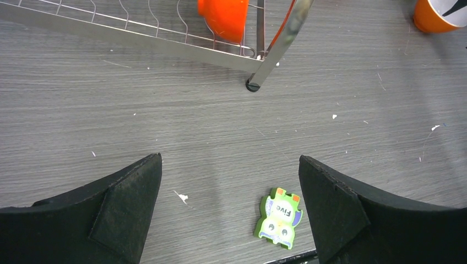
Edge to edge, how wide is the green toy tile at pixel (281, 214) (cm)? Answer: about 5.2cm
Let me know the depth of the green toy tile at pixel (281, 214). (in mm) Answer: about 309mm
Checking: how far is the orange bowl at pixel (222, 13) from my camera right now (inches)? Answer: about 11.1in
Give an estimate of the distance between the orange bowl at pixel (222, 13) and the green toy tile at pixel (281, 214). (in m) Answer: about 0.260m
